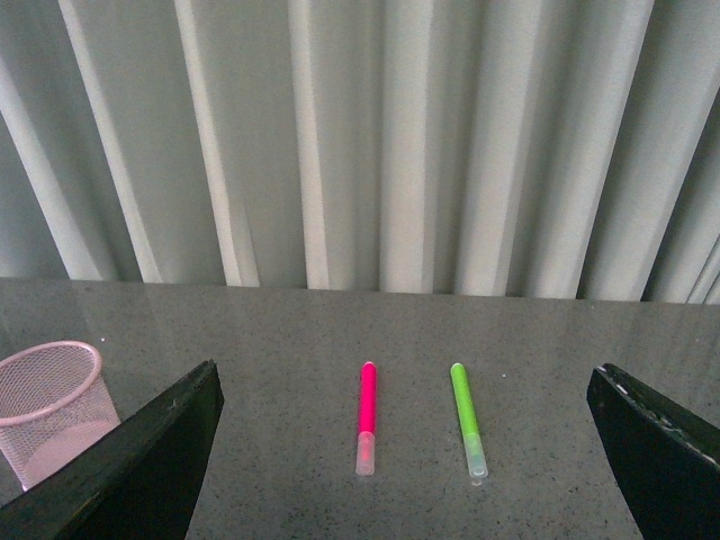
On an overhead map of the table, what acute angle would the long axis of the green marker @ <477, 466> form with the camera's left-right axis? 88 deg.
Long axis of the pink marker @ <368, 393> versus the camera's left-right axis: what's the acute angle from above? 88 deg.
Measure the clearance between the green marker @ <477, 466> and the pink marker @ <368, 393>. 78 mm.
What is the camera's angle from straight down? 62 deg.
